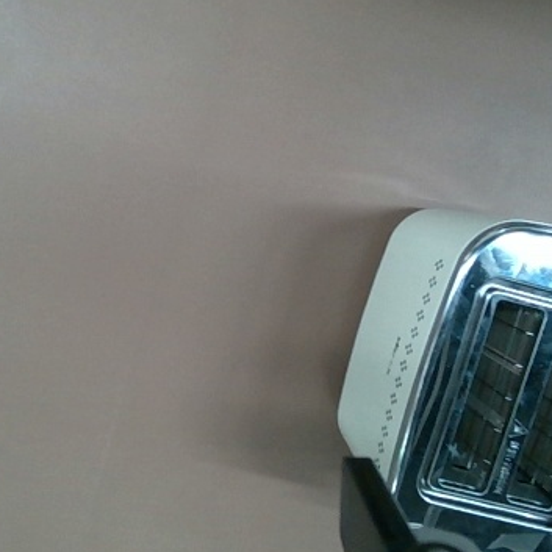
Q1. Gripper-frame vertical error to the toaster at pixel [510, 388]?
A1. 2.7 in down.

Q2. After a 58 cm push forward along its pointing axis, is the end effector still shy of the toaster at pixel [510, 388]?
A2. No.

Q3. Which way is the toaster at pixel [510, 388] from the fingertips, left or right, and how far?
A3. 8.9 in to the right.

